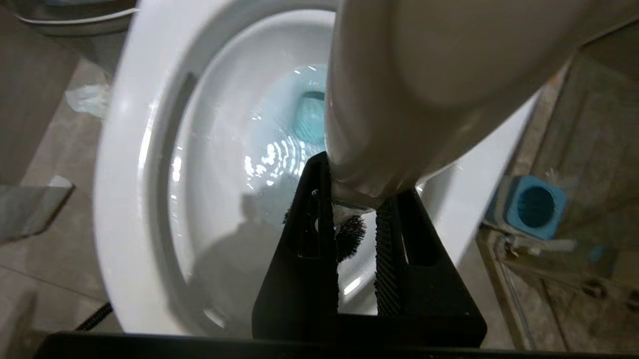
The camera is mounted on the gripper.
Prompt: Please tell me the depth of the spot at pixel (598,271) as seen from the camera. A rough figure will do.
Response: From the lens, the spot at pixel (598,271) is about 50 cm away.

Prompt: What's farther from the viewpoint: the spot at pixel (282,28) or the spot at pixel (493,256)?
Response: Measured from the camera, the farther of the spot at pixel (282,28) and the spot at pixel (493,256) is the spot at pixel (493,256).

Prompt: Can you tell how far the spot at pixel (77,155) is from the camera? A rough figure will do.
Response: The range from the camera to the spot at pixel (77,155) is 66 cm.

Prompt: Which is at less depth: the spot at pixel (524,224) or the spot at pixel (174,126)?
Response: In the comparison between the spot at pixel (524,224) and the spot at pixel (174,126), the closer to the camera is the spot at pixel (174,126).

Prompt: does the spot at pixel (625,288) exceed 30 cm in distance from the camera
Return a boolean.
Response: True

